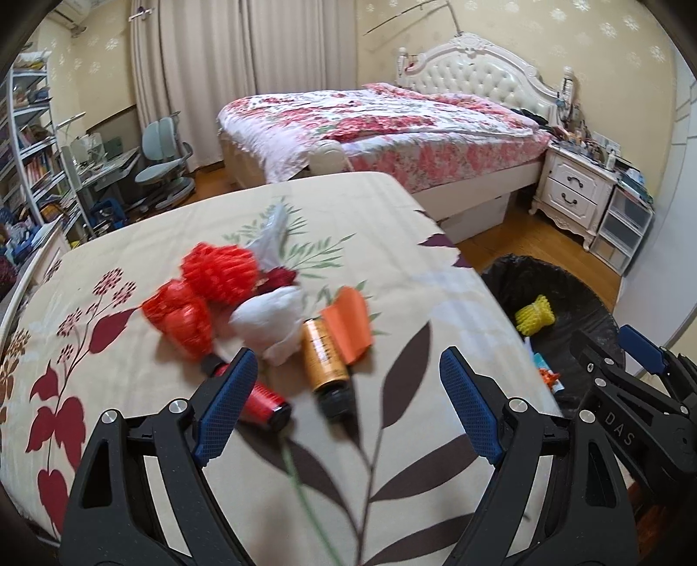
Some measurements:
Input: closer to camera: pixel (378, 353) or the floral quilt at (370, 122)? Tell me briefly.
Output: Pixel (378, 353) sits closer.
Input: closer to camera: the crumpled white bag at (270, 318) or the orange paper at (348, 326)? Tell me briefly.
Output: The crumpled white bag sits closer.
Input: closer to camera: the amber bottle at (324, 361) or the desk chair at (163, 152)? Tell me briefly.
Output: The amber bottle sits closer.
Input: closer to camera: pixel (446, 115) or the red can at (261, 402)? Tell me briefly.
Output: The red can at (261, 402) sits closer.
